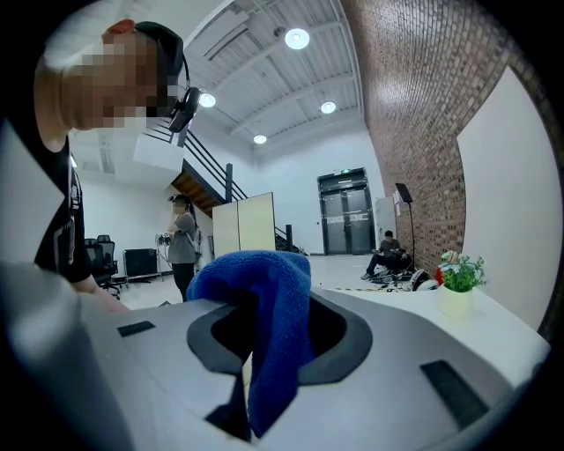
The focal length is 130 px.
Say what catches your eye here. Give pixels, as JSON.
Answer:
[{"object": "small pot", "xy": [459, 298]}, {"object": "cloth", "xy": [276, 321]}]

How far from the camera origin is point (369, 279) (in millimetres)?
2169

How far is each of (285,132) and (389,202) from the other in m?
5.488

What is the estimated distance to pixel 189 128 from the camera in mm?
2682

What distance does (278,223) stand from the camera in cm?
597.7

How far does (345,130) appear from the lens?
4579mm

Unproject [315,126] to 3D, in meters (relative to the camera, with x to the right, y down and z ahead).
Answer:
(1.555, -4.317, 5.142)

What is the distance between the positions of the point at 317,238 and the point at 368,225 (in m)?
2.008

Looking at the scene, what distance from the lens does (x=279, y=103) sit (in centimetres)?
399.4

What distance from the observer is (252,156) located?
6.455m

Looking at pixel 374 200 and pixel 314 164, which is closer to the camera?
pixel 374 200

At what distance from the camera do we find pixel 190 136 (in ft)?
10.130

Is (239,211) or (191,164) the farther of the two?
(191,164)

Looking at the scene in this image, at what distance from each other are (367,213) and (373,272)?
9.318 feet

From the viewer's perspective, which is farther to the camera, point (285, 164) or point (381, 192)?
point (285, 164)

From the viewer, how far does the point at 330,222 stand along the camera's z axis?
508.6 centimetres

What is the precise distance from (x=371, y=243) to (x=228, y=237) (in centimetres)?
474.7

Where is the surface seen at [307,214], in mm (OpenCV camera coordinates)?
(1065, -320, 5434)
